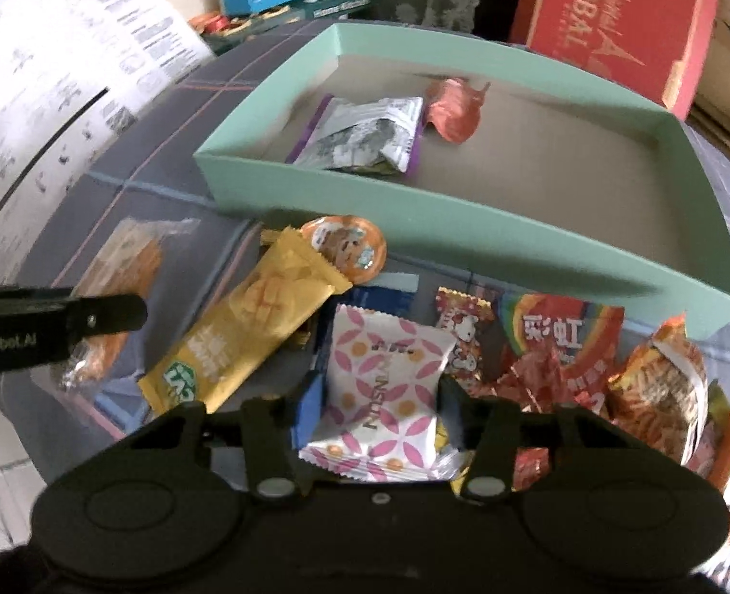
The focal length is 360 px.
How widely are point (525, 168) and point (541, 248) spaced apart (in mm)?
116

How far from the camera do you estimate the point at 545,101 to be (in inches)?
11.71

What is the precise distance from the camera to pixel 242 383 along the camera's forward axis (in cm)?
18.4

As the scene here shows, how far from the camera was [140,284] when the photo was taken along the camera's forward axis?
164mm

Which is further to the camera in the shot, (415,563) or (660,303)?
(660,303)

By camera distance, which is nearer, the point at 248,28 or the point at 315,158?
the point at 315,158

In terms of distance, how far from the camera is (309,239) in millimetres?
205

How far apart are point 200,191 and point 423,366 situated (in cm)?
23.0

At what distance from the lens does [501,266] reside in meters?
0.198

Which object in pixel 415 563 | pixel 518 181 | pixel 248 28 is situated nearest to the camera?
pixel 415 563

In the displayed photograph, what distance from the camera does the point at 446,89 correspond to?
28.3 centimetres

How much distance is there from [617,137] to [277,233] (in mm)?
355

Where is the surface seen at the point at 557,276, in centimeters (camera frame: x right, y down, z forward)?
(11.1, -1.2, 18.6)

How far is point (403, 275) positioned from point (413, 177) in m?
0.082

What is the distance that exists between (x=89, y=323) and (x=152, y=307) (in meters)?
0.093

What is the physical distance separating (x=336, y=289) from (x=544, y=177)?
0.192m

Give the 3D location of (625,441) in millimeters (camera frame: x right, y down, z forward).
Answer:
(57, 32, 59)

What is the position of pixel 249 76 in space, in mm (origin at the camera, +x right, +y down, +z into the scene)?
(-142, -265, 355)

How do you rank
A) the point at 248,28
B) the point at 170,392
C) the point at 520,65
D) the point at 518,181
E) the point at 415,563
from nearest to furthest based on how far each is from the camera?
the point at 415,563 < the point at 170,392 < the point at 518,181 < the point at 520,65 < the point at 248,28

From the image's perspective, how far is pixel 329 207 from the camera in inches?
8.05

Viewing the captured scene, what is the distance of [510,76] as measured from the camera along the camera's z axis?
0.293m

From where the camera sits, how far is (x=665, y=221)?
0.747 feet

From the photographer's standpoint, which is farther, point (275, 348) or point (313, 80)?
point (313, 80)
